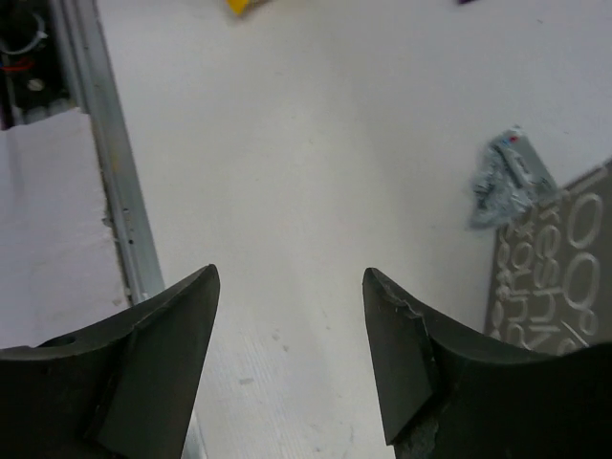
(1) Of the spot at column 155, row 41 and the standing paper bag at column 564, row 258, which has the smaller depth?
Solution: the standing paper bag at column 564, row 258
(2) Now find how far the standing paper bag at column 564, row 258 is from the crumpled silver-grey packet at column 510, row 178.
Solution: about 15.7 cm
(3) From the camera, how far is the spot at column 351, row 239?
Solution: about 41.0 cm
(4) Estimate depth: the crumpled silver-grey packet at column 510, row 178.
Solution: about 39.0 cm
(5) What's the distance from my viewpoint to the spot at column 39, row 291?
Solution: about 42.0 cm
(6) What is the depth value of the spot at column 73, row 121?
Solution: about 47.5 cm
